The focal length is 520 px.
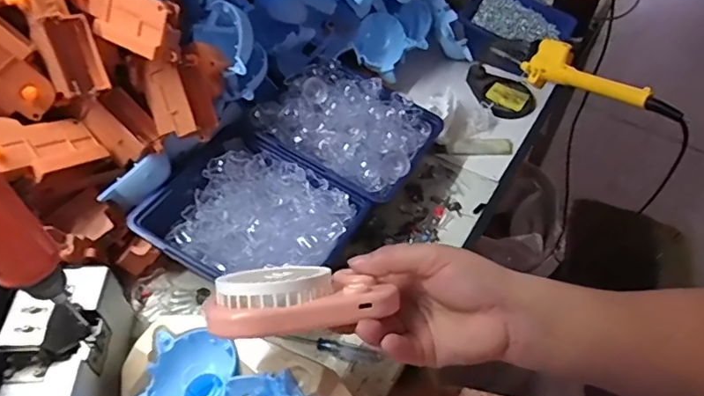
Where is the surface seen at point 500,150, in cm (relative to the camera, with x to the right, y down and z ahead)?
(17.5, -5.6, 59.7)

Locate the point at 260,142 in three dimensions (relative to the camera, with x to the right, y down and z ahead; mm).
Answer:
(-88, -54, 511)

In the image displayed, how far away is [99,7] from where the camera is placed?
1.384ft

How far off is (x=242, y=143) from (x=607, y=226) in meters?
0.871

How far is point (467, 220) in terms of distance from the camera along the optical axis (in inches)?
21.15

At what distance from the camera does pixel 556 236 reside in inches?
40.32

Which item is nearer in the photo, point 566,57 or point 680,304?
point 680,304

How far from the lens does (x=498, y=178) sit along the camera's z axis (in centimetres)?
57.5

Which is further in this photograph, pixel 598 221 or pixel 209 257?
pixel 598 221

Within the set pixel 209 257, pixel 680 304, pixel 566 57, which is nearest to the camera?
pixel 680 304

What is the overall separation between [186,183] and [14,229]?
0.732ft

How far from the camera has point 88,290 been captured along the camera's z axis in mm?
402

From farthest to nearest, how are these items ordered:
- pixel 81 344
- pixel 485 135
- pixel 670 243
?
pixel 670 243
pixel 485 135
pixel 81 344

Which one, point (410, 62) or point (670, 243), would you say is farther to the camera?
point (670, 243)

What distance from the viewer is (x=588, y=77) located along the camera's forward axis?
1.667ft

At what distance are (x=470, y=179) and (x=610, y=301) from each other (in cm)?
25.8

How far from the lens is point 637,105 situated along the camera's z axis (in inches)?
18.76

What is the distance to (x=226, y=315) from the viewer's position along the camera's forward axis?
30.0cm

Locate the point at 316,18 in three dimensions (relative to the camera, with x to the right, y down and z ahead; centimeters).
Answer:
(-4.1, -21.5, 62.7)

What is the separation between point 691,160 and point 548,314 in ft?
5.134

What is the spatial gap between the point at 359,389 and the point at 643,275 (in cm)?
93.6

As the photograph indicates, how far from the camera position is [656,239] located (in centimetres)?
106.0

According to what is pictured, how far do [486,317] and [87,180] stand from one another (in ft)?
1.173
